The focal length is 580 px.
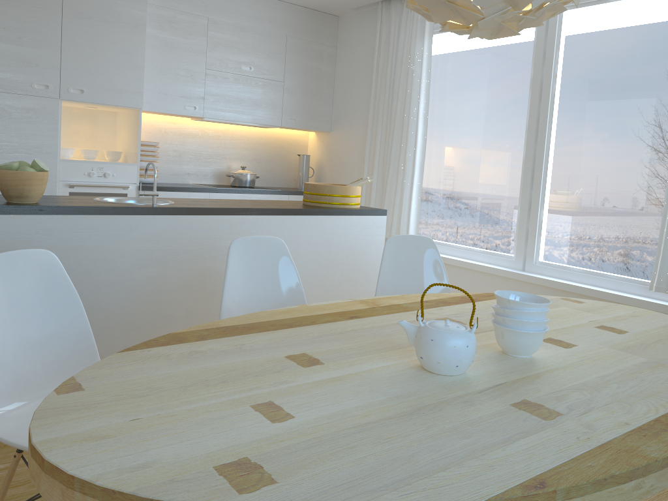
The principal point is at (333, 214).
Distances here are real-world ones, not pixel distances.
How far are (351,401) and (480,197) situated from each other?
3.55 meters

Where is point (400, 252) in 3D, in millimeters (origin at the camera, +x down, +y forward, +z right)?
(183, 2769, 321)

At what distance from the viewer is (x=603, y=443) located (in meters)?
1.07

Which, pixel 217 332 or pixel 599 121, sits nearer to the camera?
pixel 217 332

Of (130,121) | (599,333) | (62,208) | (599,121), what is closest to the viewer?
(599,333)

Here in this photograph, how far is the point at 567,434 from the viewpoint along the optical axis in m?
1.10

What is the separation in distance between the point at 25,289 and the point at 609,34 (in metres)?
3.63

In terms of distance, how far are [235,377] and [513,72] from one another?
12.0ft

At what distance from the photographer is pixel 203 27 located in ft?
16.2

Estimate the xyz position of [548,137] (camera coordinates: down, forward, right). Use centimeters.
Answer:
(-53, 404, 150)

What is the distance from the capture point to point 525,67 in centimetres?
421

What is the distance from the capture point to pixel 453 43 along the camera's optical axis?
474 centimetres

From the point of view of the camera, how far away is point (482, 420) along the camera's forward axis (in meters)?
1.13

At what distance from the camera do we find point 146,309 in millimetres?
2811

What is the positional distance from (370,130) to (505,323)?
12.8 ft

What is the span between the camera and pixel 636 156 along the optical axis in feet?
11.8

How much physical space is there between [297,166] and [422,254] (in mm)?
3503

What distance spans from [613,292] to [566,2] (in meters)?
2.53

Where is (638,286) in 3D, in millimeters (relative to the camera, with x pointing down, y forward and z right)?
(441, 3541, 1866)

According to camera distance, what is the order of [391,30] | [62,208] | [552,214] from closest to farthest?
[62,208] < [552,214] < [391,30]

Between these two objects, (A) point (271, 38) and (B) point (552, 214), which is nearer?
(B) point (552, 214)

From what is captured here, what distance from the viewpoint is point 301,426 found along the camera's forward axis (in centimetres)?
105

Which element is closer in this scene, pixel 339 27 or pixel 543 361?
pixel 543 361
